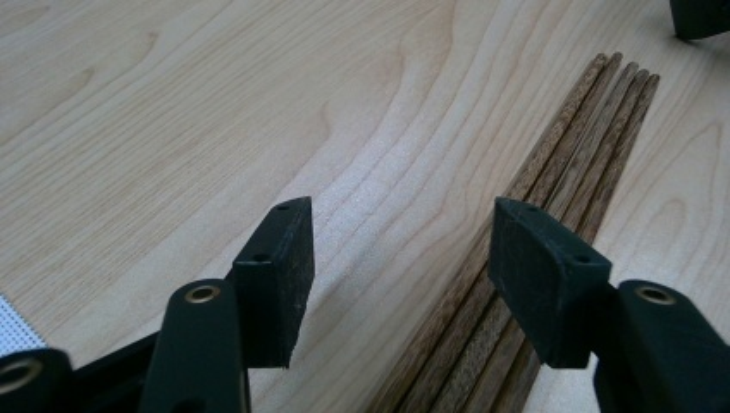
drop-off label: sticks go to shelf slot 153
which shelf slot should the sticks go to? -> slot 153
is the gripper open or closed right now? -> it's open
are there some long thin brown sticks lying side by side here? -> yes, there are
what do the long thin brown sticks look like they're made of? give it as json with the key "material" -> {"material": "wood"}
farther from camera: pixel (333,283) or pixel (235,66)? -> It would be pixel (235,66).
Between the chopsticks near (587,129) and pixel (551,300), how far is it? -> roughly 107 mm
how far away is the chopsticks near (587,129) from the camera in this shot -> Close to 149 mm.
